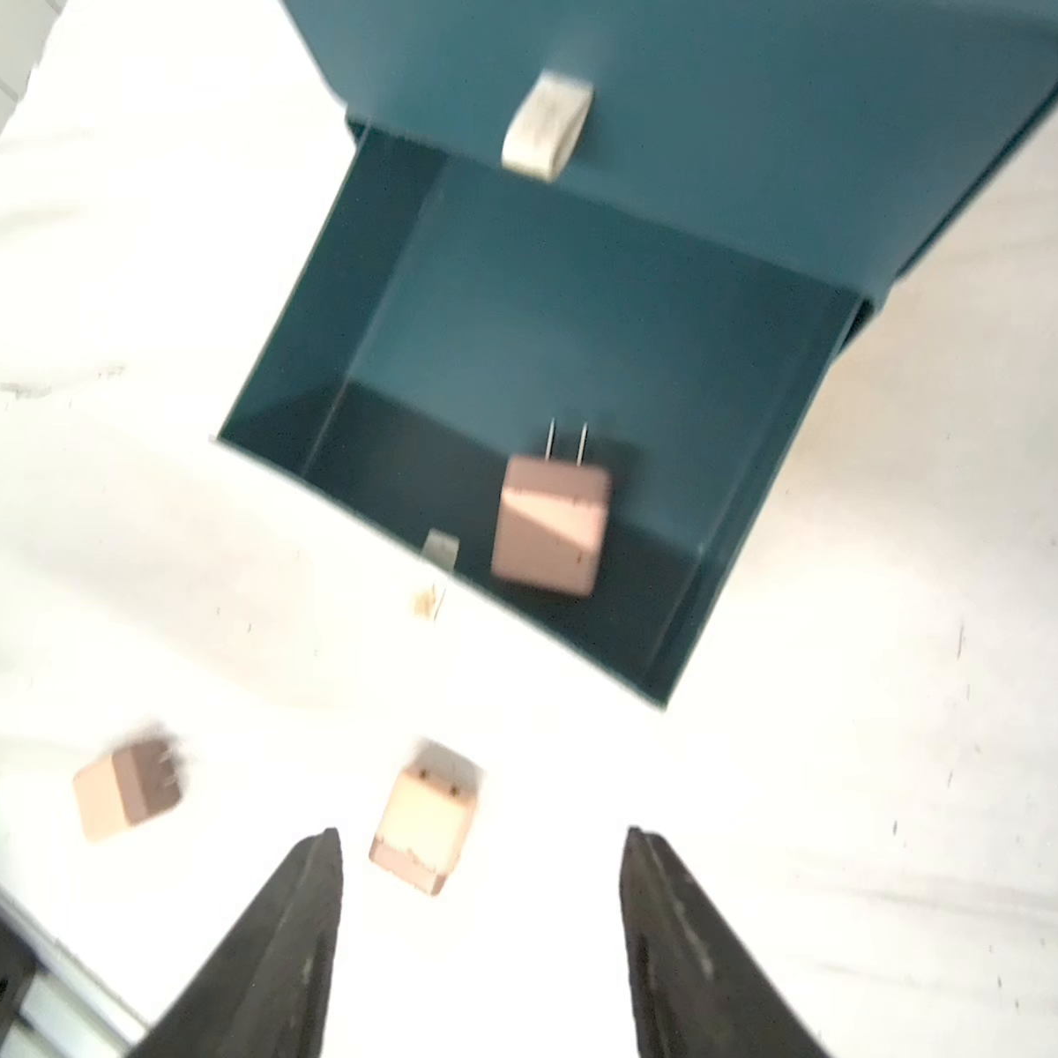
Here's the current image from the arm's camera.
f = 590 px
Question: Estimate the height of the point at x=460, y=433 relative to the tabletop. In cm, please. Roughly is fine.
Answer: 6

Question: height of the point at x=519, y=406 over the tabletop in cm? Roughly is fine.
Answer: 6

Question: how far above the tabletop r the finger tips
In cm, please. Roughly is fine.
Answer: 22

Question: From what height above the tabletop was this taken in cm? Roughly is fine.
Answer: 32

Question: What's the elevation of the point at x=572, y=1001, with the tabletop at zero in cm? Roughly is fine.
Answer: 0

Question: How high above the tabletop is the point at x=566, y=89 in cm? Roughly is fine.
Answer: 20

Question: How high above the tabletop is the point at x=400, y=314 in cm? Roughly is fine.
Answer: 6

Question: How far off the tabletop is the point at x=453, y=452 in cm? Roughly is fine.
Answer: 6

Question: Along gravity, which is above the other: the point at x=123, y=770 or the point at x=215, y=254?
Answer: point at x=123, y=770

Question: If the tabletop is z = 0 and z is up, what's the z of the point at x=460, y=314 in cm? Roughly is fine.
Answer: 7

